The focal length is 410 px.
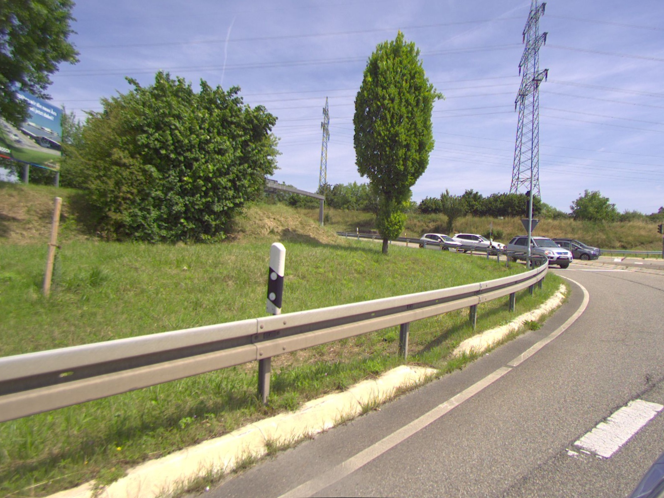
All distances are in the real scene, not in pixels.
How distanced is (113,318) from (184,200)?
7.21m

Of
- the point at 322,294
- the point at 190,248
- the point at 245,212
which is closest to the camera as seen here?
the point at 322,294

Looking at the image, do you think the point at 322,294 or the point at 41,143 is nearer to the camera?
the point at 322,294

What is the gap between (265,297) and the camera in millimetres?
8184

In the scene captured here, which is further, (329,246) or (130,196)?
(329,246)

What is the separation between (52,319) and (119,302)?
1.03m

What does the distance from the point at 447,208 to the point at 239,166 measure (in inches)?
2008

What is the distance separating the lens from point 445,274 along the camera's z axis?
1424cm

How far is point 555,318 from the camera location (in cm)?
786

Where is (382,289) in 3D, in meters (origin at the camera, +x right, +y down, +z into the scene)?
(1.28, 0.96, 10.30)

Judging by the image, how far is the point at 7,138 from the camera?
57.9ft

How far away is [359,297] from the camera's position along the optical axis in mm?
9052

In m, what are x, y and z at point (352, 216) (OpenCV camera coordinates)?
(3.73, -5.53, 72.81)

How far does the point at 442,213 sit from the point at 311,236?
5286 centimetres

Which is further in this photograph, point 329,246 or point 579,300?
point 329,246

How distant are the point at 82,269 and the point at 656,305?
1263cm

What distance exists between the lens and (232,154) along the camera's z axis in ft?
46.2

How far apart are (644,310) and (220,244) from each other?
11.7 metres

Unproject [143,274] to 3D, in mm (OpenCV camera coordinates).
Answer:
(-3595, 468, 8047)

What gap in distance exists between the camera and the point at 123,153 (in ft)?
39.9

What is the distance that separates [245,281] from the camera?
894 centimetres

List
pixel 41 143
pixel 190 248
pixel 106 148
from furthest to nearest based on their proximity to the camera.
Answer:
1. pixel 41 143
2. pixel 106 148
3. pixel 190 248

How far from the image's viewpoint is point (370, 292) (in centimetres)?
967
